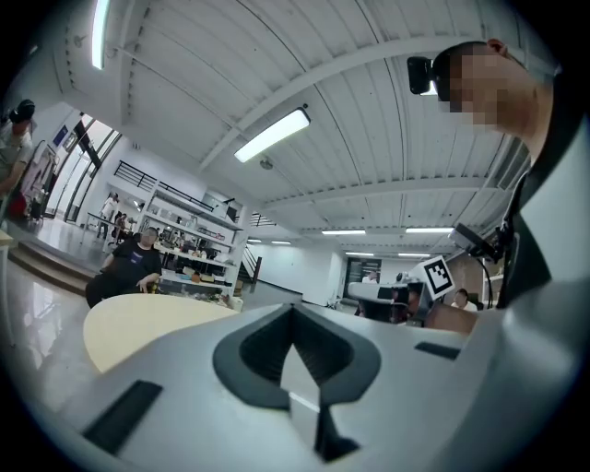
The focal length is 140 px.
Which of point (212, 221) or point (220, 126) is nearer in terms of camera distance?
point (220, 126)

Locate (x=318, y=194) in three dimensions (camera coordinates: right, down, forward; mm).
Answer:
(541, -857, 2791)

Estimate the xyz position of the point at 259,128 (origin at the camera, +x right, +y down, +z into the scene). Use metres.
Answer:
(-0.451, -1.481, 1.606)

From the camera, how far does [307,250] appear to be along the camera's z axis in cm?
579.1

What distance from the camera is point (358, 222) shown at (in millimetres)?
3765

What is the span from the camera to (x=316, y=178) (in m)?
2.43

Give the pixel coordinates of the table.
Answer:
[138, 323]

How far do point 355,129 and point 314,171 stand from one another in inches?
39.89

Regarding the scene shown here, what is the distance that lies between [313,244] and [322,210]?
7.787 ft

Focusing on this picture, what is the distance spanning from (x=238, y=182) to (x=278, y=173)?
1.15m

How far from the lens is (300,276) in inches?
221.73

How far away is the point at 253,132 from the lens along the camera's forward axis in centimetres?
167.9

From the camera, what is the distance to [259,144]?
1482mm

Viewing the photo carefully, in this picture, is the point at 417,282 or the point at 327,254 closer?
the point at 417,282

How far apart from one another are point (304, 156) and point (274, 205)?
1.75 meters

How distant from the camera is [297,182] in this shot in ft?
8.86

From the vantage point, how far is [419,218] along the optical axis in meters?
2.69

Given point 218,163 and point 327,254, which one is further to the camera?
point 327,254
